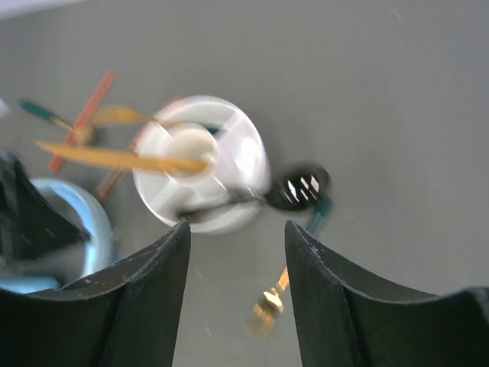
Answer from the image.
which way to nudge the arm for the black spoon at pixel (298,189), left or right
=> Measured against the claw, the black spoon at pixel (298,189) lies right.
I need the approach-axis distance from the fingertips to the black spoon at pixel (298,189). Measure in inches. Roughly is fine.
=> Projected onto the approach axis, the distance from the fingertips to the black spoon at pixel (298,189) comes to 4 inches.
